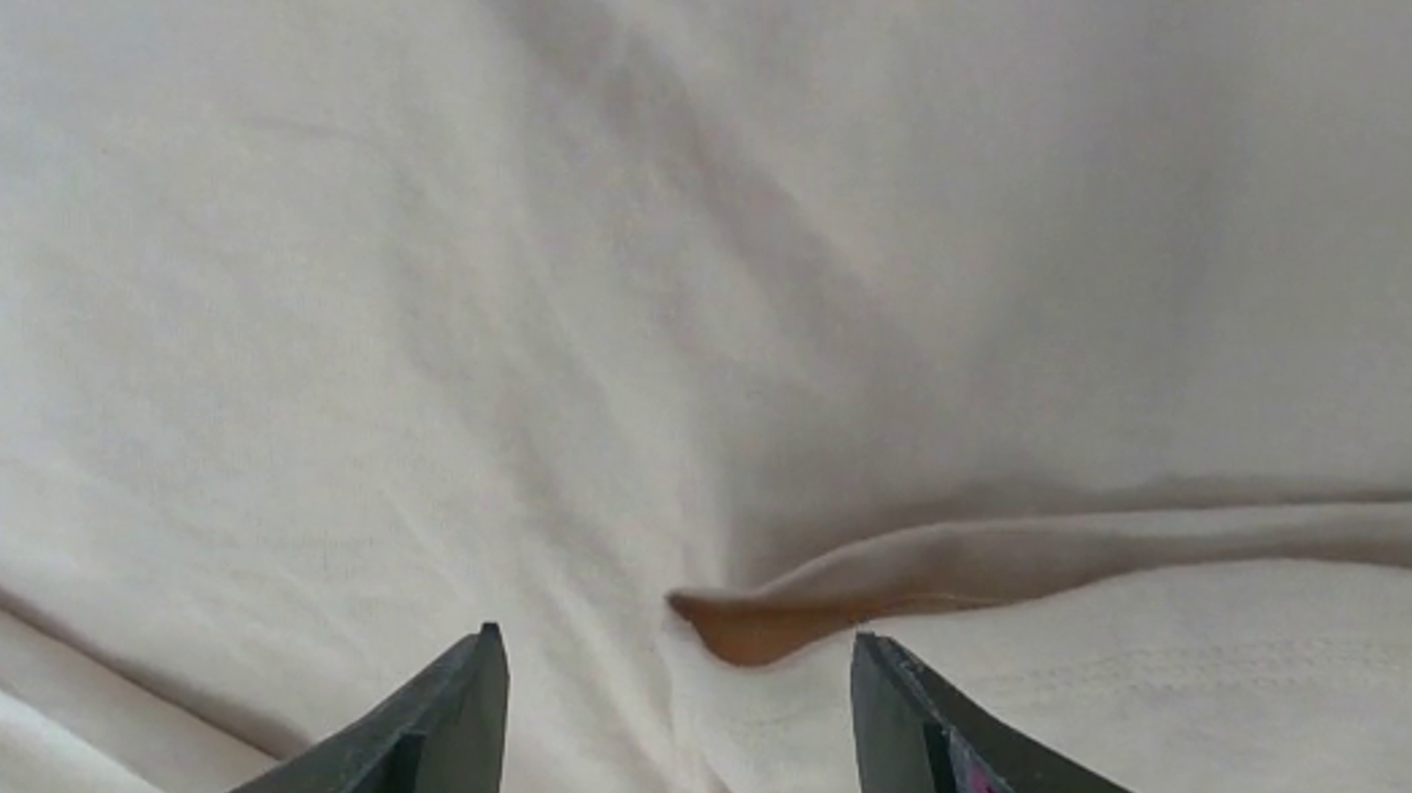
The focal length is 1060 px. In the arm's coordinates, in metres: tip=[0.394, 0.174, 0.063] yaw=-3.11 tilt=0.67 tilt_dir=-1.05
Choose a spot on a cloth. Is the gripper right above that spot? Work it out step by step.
Cloth: at (363, 262)
Where the gripper would land: (768, 561)
Offset right in the picture ≈ -0.080 m
Offset up in the picture ≈ 0.052 m
Picture right, in the arm's axes = (cos(yaw), sin(yaw)) = (cos(-3.11), sin(-3.11)) = (-1.000, -0.032)
Picture up, in the arm's axes = (-sin(yaw), cos(yaw)) = (0.032, -1.000)
Move = offset right × picture right + offset up × picture up = -0.080 × (-1.000, -0.032) + 0.052 × (0.032, -1.000) = (0.082, -0.049) m
Target = tip + move = (0.394, 0.174) + (0.082, -0.049) = (0.476, 0.125) m
Length of the move = √(0.082² + (-0.049)²) = 0.096 m
Lined up (within 0.02 m)? 0.096 ≥ 0.02, so no
